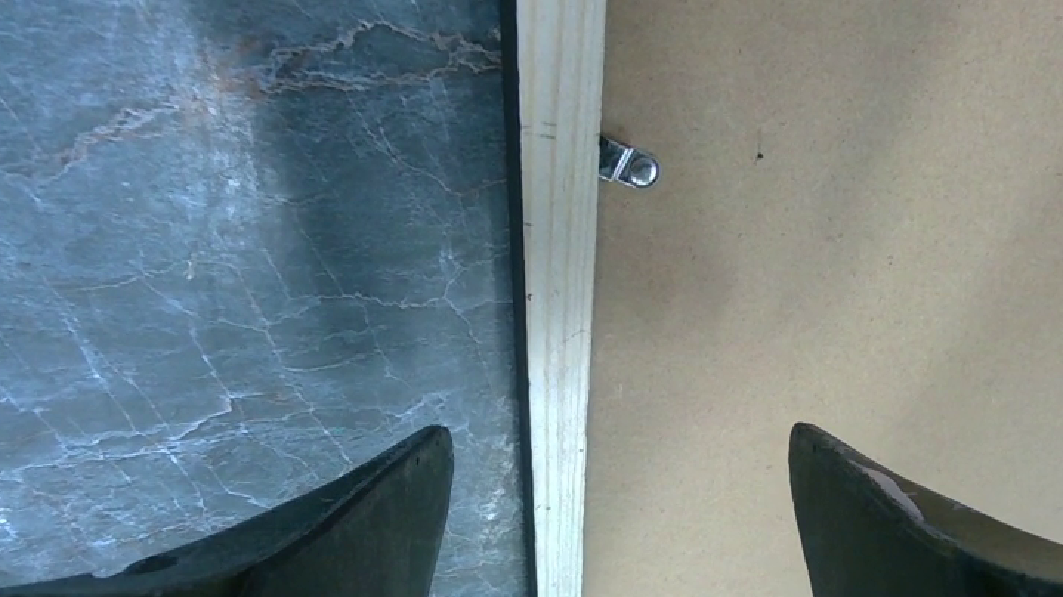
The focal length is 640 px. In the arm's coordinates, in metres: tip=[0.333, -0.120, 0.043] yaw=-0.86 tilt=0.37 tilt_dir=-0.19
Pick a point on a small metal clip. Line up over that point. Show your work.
Small metal clip: at (627, 163)
Spot straight below the gripper: (592, 373)
Gap right in the picture ≈ 0.011 m
Gap up in the picture ≈ 0.055 m
Picture right, in the arm's axes = (cos(yaw), sin(yaw)) = (cos(-0.86), sin(-0.86)) = (0.652, -0.758)
Picture up, in the arm's axes = (-sin(yaw), cos(yaw)) = (0.758, 0.652)
Move = gap right · picture right + gap up · picture up = 0.011 · (0.652, -0.758) + 0.055 · (0.758, 0.652) = (0.049, 0.028) m
Target = tip + move = (0.333, -0.120) + (0.049, 0.028) = (0.382, -0.092) m
Length of the move = √(0.049² + 0.028²) = 0.056 m
Lined up already (within 0.02 m)? 0.056 ≥ 0.02, so no
